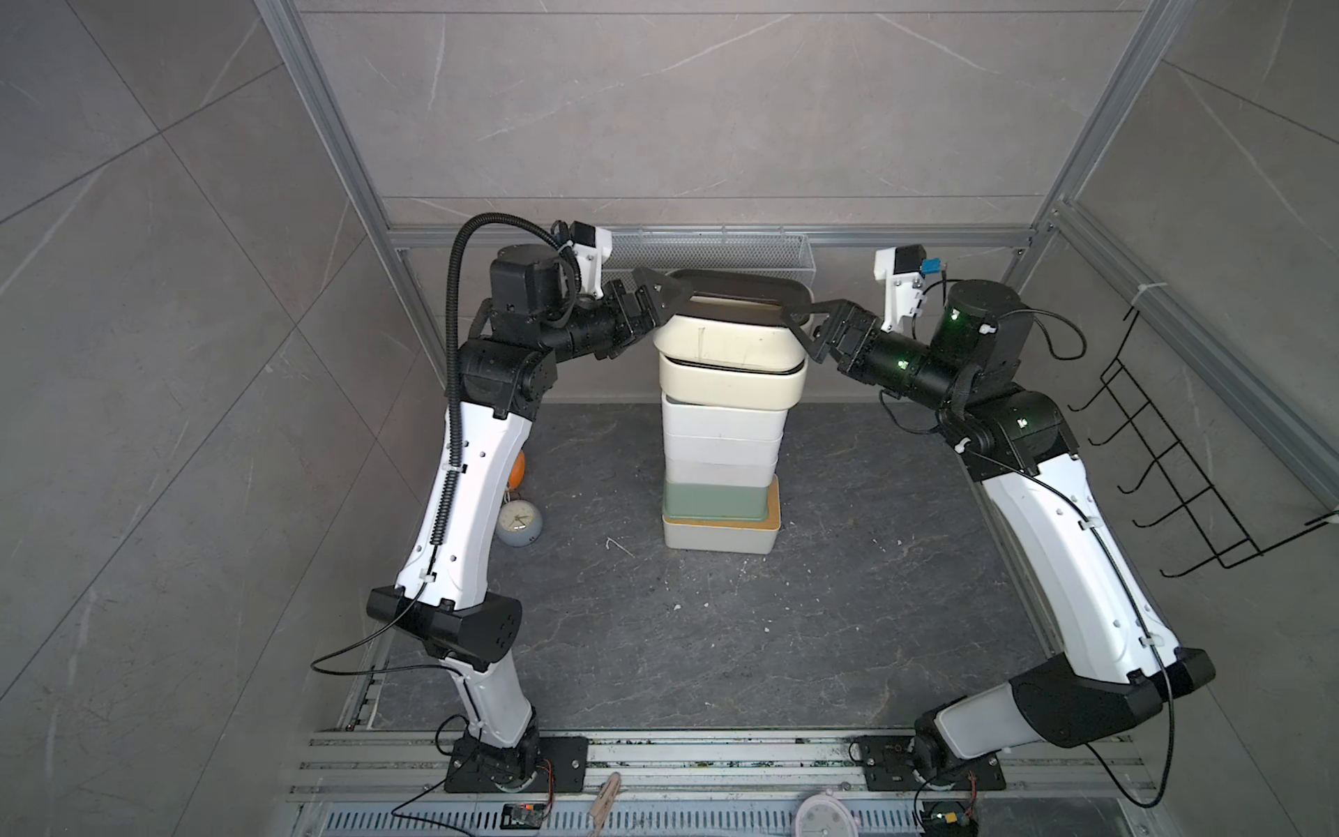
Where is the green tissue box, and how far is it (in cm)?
(681, 500), 88.5 cm
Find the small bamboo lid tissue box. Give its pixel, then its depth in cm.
(697, 472), 82.7 cm
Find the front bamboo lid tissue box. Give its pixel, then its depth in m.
(683, 450), 0.781 m
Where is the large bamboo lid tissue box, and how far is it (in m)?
(731, 536), 0.932 m
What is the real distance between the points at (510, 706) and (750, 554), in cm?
50.2
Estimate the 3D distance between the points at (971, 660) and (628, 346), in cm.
78.6
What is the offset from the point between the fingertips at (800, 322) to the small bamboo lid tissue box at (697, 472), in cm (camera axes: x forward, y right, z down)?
22.1, -11.6, 19.1
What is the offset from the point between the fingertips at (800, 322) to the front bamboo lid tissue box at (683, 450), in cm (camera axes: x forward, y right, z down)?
17.5, -13.9, 15.5
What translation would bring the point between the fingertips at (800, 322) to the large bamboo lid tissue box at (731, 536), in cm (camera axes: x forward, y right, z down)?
32.5, -5.1, 31.4
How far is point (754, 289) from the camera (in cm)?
64.8
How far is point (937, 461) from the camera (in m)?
1.130
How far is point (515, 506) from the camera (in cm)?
99.5
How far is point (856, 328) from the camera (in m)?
0.517
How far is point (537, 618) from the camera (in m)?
0.899
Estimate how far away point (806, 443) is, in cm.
115.3
